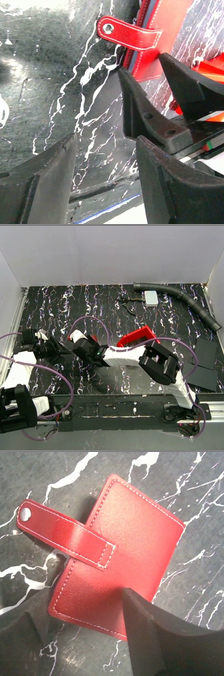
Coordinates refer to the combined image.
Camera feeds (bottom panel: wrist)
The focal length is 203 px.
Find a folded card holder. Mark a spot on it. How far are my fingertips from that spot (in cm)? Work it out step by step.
Where the fingertips would meet: pixel (86, 592), depth ≈ 14.9 cm
Folded card holder: pixel (124, 559), depth ≈ 14.5 cm
Ahead = object depth - fingertip depth = 14.5 - 14.9 = -0.4 cm
Right of the fingertips ≈ 2.7 cm
Down from the fingertips ≈ -2.4 cm
Straight-line distance = √(ahead² + right² + down²) = √((-0.4)² + 2.7² + (-2.4)²) = 3.6 cm
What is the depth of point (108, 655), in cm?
17.0
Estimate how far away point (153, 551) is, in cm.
15.1
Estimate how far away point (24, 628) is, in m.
0.085
